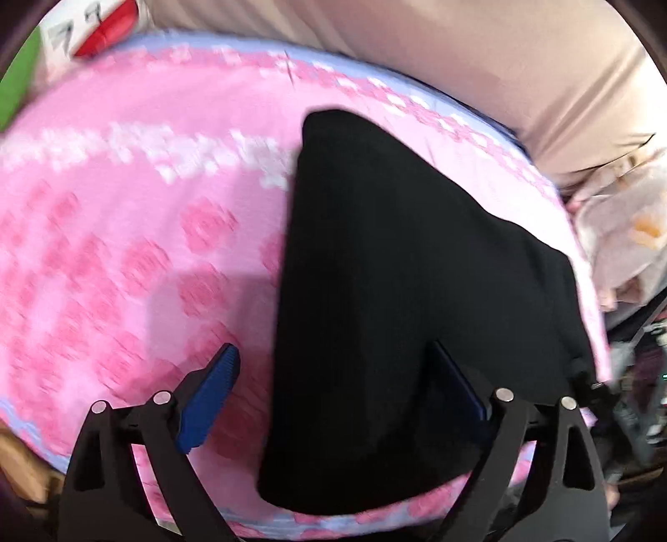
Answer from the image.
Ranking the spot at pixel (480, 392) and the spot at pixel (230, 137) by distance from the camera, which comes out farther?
The spot at pixel (230, 137)
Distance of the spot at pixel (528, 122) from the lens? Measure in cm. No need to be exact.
36 cm
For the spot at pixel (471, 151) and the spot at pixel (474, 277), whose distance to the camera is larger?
The spot at pixel (471, 151)
